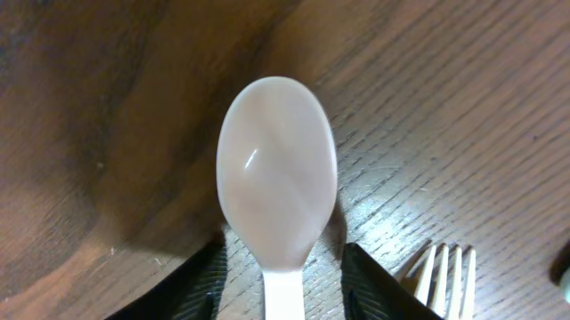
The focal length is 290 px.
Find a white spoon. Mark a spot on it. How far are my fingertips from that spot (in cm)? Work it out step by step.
Where the fingertips would meet: pixel (281, 264), depth ≈ 9.5 cm
White spoon: pixel (276, 163), depth ≈ 7.8 cm
Forward = object depth − fingertip depth = 7.8 − 9.5 = -1.7 cm
Right of the fingertips ≈ -0.1 cm
Down from the fingertips ≈ -3.4 cm
Straight-line distance = √(forward² + right² + down²) = √((-1.7)² + (-0.1)² + (-3.4)²) = 3.8 cm
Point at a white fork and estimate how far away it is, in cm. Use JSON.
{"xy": [422, 289], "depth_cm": 10.5}
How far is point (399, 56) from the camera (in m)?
0.078
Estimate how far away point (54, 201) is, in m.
0.087
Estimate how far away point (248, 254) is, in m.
0.099
